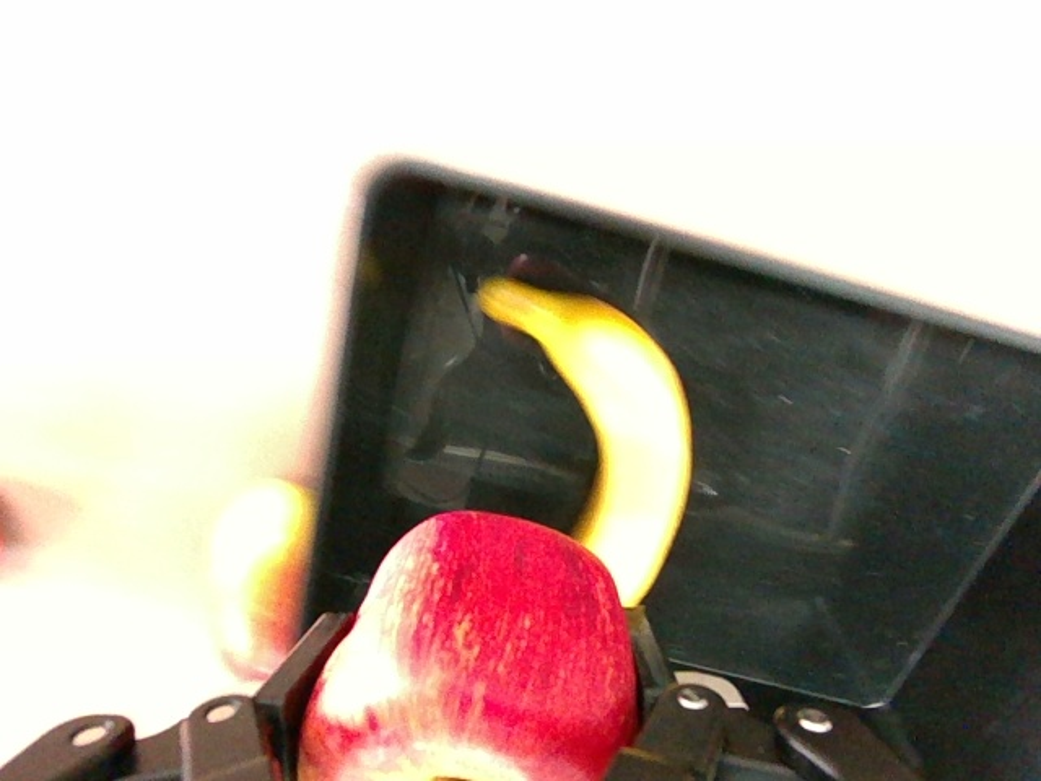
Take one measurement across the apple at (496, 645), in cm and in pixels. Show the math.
Physical span ~ 5.6 cm
Opposite edges: (340, 645), (630, 645)
Span in pixels = 630 - 340 = 290 px
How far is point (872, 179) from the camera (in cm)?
24.8
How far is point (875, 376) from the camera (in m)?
0.28
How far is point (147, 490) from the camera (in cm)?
32.5
